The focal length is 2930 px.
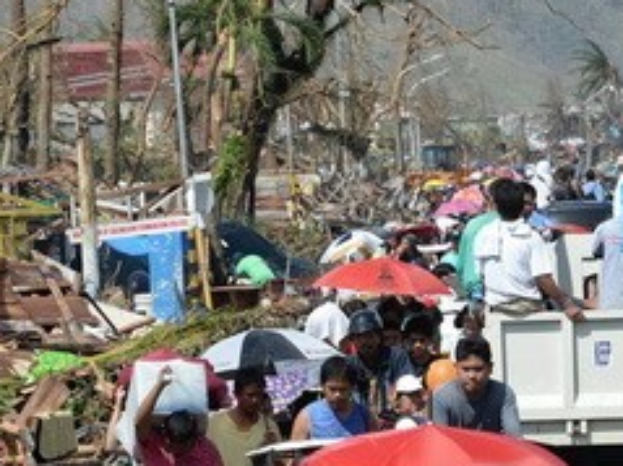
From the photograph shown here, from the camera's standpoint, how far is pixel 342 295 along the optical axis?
28145 mm

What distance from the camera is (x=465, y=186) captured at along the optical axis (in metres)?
76.8

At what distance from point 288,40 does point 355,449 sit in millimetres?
37494

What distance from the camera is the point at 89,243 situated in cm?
4027

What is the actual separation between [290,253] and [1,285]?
51.7 ft

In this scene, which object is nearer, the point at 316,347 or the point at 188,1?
the point at 316,347

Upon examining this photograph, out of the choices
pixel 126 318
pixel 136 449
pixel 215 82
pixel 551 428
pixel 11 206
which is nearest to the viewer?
pixel 136 449

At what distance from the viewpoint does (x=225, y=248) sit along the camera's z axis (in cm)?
4440

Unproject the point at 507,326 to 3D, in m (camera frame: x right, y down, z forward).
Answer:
(1.15, 0.55, 17.30)

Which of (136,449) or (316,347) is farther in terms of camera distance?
(316,347)

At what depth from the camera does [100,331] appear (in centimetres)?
3671

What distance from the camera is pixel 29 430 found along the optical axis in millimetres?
22738

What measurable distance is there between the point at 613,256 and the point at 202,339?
11341 millimetres

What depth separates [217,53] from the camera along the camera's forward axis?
51.8 meters

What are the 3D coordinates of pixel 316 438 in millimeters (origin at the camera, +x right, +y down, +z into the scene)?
(27, 1048, 14933)

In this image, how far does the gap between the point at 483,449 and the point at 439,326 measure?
12455mm

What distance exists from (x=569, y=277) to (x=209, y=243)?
52.2 ft

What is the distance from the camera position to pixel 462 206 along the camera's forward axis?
60.3 m

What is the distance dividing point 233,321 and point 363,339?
1208cm

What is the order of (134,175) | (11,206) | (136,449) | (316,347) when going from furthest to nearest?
(134,175)
(11,206)
(316,347)
(136,449)

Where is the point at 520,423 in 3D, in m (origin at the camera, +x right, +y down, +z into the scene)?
(1.16, 1.06, 16.31)

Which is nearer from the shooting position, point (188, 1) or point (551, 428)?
point (551, 428)

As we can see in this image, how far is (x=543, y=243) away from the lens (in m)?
18.3
